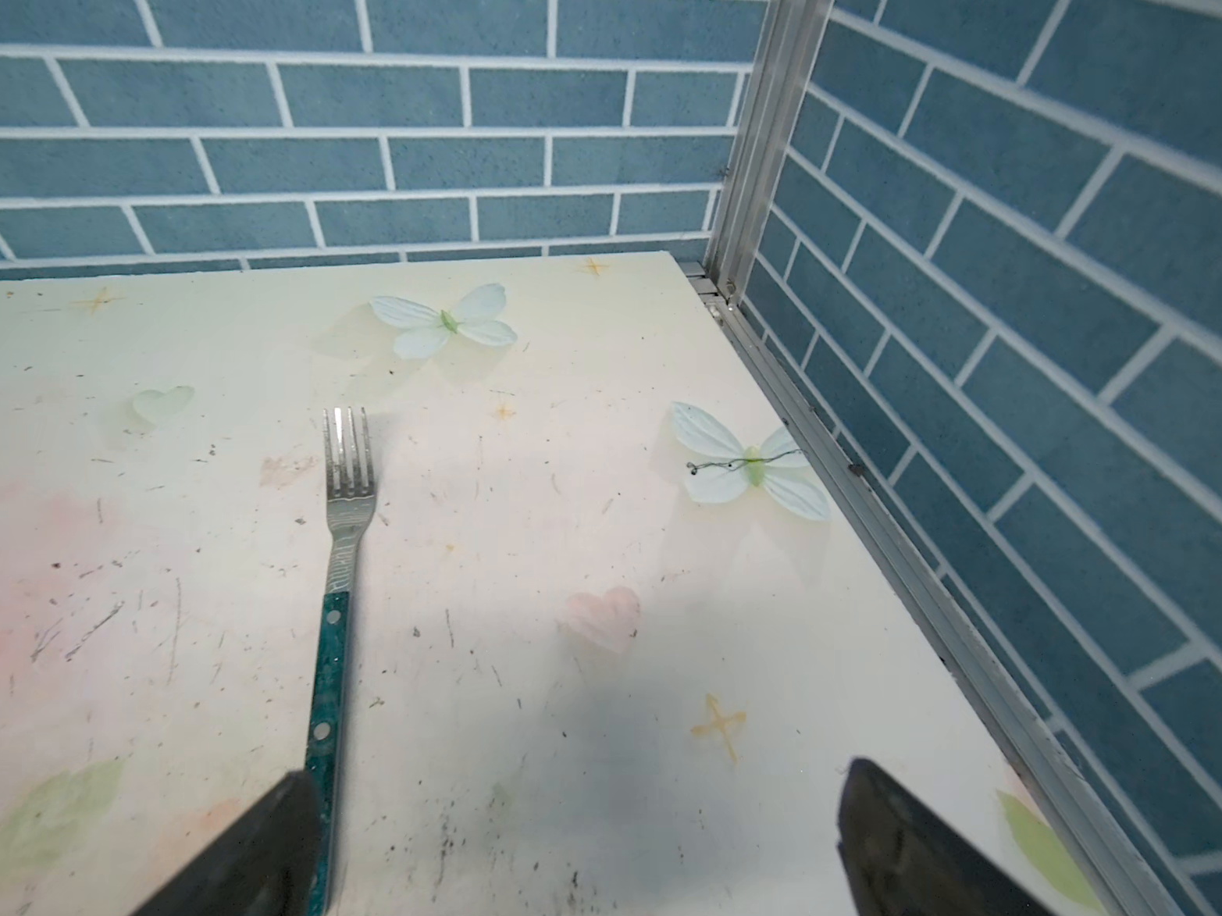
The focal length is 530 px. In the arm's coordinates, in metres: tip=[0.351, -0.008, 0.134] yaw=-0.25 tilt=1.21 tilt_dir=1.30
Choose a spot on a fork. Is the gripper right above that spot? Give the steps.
Fork: pixel (348, 443)
Going straight down, the gripper lands at: (549, 902)
Offset right in the picture ≈ -0.116 m
Offset up in the picture ≈ 0.193 m
Picture right, in the arm's axes = (cos(yaw), sin(yaw)) = (cos(-0.25), sin(-0.25)) = (0.969, -0.247)
Picture up, in the arm's axes = (-sin(yaw), cos(yaw)) = (0.247, 0.969)
Move = offset right · picture right + offset up · picture up = -0.116 · (0.969, -0.247) + 0.193 · (0.247, 0.969) = (-0.065, 0.216) m
Target = tip + move = (0.351, -0.008) + (-0.065, 0.216) = (0.286, 0.208) m
Length of the move = √((-0.065)² + 0.216²) = 0.226 m
Lined up (within 0.02 m)? 0.226 ≥ 0.02, so no
